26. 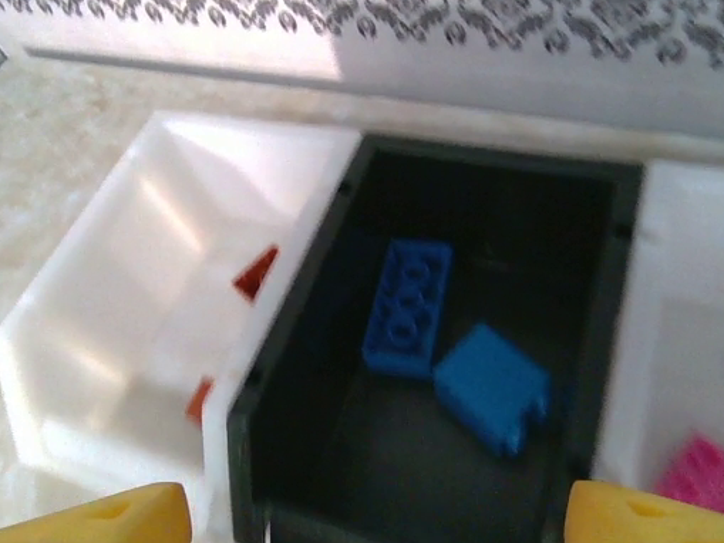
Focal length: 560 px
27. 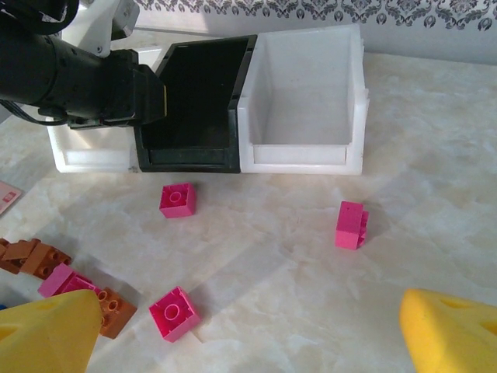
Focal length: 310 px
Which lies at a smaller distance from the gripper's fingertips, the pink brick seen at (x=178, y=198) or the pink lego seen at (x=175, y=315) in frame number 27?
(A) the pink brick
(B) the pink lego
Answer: B
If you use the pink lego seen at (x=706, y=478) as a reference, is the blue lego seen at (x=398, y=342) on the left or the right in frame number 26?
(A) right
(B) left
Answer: B
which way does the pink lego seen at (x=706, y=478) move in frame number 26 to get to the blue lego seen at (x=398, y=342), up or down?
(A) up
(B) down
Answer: A
